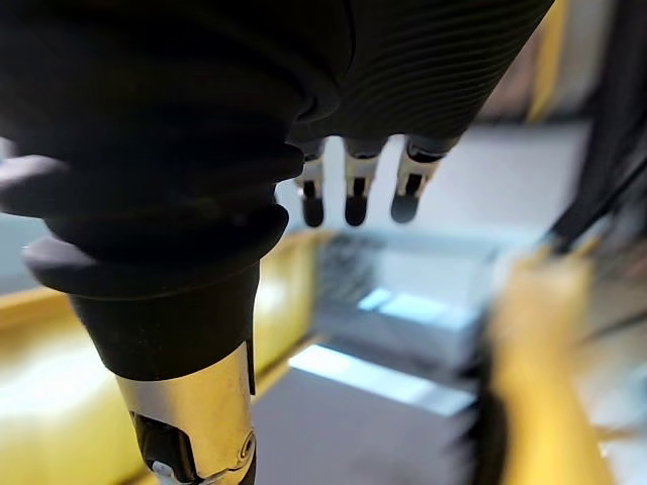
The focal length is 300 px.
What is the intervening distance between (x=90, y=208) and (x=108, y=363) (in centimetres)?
4.1

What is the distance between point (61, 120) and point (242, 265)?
3.6cm

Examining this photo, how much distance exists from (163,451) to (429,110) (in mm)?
113

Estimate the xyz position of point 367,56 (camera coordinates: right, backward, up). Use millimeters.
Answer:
(11, -65, 42)

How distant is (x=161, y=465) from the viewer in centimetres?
8.0

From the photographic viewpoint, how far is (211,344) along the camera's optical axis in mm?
72

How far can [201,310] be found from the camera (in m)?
0.07

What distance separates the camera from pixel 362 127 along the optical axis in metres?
0.09

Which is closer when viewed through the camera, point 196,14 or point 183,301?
point 196,14

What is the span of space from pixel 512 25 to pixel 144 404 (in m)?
0.12

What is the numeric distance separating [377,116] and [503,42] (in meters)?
0.03

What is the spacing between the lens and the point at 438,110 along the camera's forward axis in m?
0.08

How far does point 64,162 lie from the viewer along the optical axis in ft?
0.15

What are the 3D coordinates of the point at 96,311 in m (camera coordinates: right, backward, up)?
(-0.045, -0.062, -0.012)

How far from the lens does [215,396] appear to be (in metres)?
0.08

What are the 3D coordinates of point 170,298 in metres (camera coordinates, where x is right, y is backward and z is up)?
(-0.029, -0.062, -0.009)

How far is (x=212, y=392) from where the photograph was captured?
7.9cm

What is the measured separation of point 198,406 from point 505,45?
11.1cm

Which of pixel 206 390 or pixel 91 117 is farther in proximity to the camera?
pixel 206 390

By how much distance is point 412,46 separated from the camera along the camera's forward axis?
6.2 centimetres

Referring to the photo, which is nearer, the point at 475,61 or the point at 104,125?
the point at 104,125
